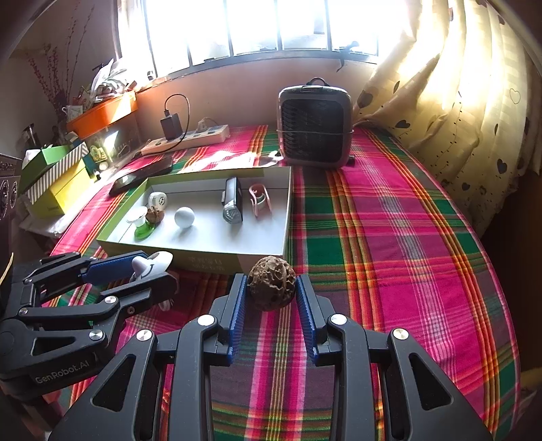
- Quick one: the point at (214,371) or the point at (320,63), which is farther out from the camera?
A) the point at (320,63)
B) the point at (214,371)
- A
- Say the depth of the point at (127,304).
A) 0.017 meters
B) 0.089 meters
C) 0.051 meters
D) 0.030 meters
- B
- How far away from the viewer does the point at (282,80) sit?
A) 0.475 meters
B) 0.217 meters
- A
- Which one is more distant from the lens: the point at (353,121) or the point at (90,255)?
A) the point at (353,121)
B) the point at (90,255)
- A
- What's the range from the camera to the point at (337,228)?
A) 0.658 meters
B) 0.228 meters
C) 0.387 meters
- B
